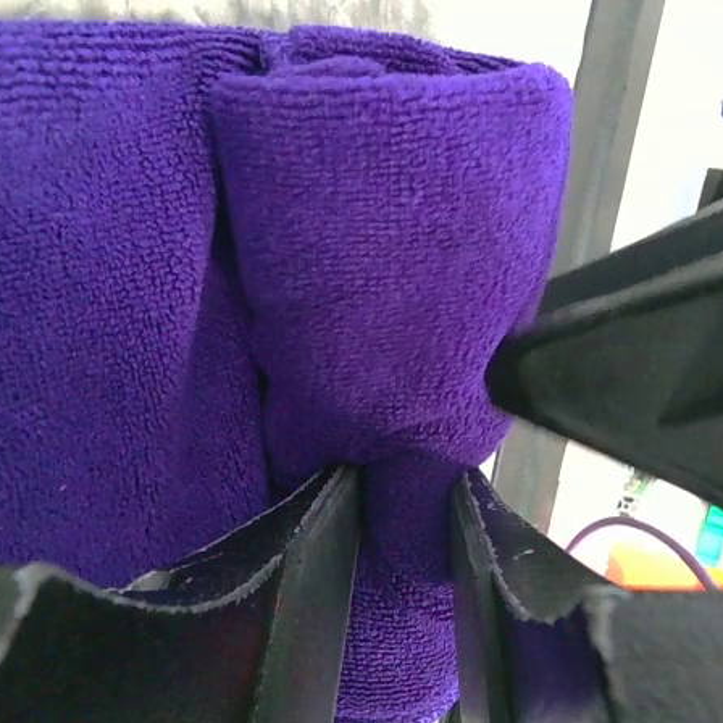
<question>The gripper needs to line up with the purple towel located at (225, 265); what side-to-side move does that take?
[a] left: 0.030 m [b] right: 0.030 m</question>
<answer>a</answer>
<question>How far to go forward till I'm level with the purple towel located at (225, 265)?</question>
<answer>0.008 m.</answer>
